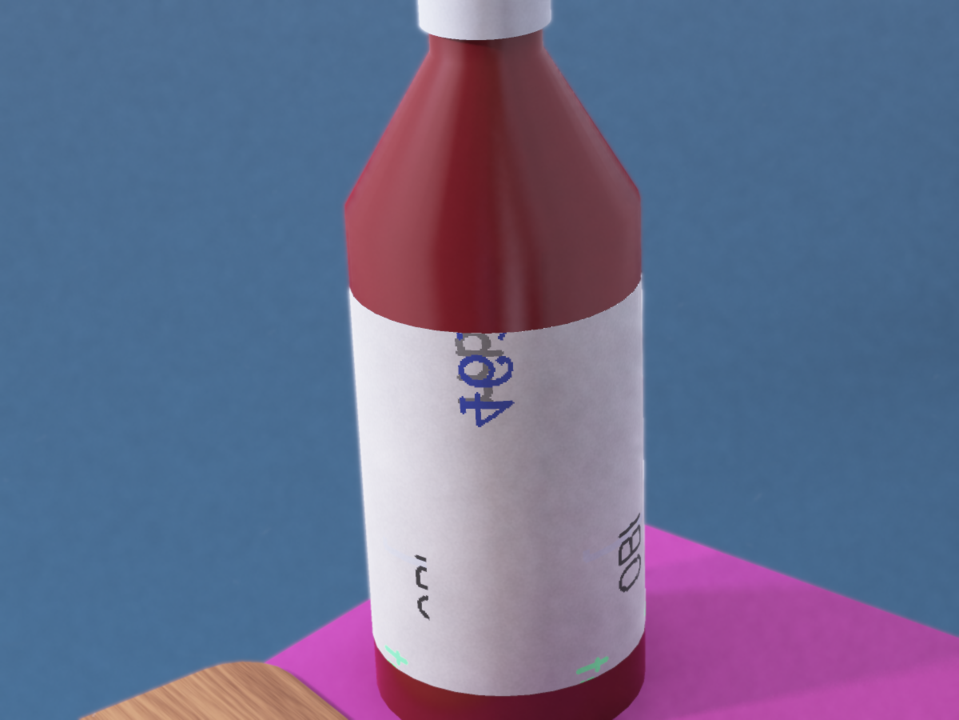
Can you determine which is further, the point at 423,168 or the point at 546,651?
the point at 546,651

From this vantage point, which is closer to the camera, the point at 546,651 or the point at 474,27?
the point at 474,27

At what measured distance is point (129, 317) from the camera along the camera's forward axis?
8.494ft

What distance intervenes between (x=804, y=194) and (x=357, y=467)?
0.919m

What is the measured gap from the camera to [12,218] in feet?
9.538

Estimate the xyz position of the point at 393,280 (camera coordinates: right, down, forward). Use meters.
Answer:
(-0.019, -0.018, 0.494)

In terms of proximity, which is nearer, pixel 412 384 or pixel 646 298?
pixel 412 384

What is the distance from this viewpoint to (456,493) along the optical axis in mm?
509

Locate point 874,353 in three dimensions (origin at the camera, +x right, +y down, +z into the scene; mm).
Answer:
(435, -7, 2414)

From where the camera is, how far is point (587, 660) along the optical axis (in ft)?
1.747

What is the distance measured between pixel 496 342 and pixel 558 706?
0.099 meters

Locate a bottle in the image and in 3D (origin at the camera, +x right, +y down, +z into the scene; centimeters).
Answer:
(499, 385), at (0.5, 0.6, 49.6)

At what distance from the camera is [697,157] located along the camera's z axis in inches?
118.96

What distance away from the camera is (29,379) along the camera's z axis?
2439mm

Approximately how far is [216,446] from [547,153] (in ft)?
5.933

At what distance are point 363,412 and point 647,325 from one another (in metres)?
1.997

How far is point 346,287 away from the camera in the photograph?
264.5 cm

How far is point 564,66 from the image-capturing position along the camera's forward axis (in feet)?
11.251
